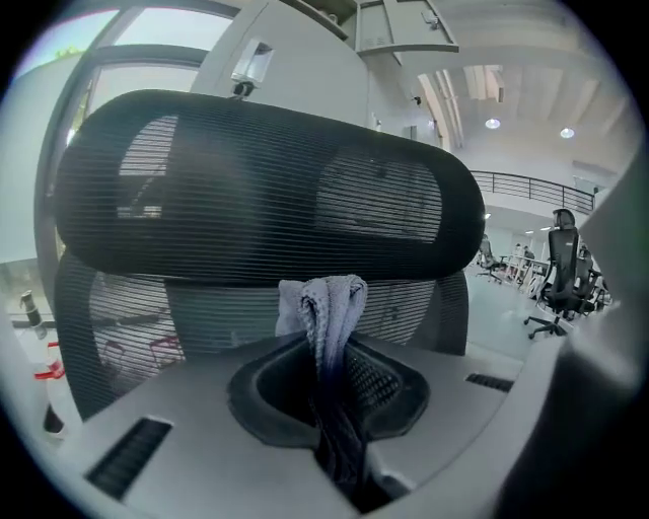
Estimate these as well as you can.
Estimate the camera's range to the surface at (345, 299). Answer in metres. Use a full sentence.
The camera is separated from the surface at (345, 299) by 0.090 m.

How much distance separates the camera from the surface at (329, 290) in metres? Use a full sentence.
In camera coordinates, the surface at (329, 290) has a depth of 0.093 m.

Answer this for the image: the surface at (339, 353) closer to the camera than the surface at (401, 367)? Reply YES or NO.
NO

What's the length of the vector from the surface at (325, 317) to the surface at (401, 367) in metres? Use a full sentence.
The estimated distance from the surface at (401, 367) to the surface at (325, 317) is 0.047 m.

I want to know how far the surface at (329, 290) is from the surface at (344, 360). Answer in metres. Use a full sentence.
The surface at (329, 290) and the surface at (344, 360) are 0.046 m apart.

